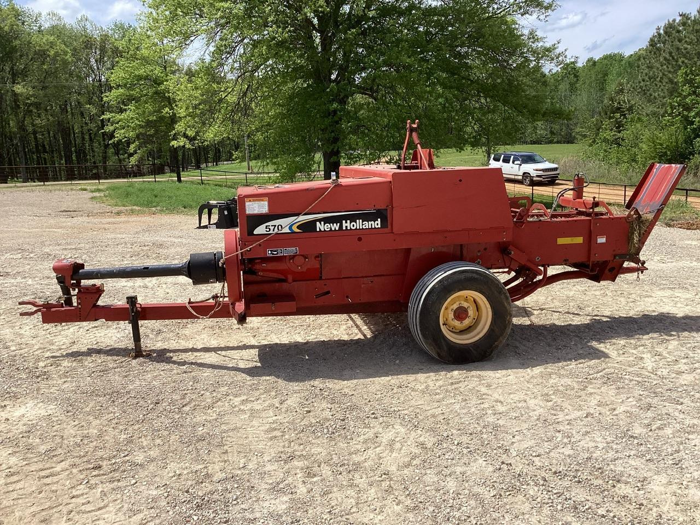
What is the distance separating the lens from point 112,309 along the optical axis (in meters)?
5.53

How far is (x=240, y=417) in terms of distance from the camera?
434 centimetres

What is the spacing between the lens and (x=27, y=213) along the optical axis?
18.0 m

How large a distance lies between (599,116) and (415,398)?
178 feet

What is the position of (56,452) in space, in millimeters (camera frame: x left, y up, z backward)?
(2053, -1327, -3867)

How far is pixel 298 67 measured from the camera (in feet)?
52.6

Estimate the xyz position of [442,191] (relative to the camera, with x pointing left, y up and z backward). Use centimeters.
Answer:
(-87, 67, -523)

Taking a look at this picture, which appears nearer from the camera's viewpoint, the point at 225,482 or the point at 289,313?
the point at 225,482

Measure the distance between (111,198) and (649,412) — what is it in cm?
2291

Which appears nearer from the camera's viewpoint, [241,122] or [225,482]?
[225,482]

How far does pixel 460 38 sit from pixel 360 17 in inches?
119

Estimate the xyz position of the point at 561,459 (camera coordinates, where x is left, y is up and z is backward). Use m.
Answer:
(-1.40, -1.30, -3.65)

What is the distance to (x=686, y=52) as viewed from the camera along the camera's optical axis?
103 ft

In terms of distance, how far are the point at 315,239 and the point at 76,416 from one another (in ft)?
8.15

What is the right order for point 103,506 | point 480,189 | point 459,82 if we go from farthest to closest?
point 459,82, point 480,189, point 103,506

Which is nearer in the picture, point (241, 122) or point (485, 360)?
point (485, 360)

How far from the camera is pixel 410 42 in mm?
15367

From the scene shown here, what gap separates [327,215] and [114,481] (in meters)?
2.79

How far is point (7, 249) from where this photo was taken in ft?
36.8

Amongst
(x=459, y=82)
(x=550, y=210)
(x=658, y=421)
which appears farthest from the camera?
(x=459, y=82)

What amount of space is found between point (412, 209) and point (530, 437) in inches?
90.0

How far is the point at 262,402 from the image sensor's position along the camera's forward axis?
181 inches

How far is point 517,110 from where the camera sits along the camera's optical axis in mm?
17766
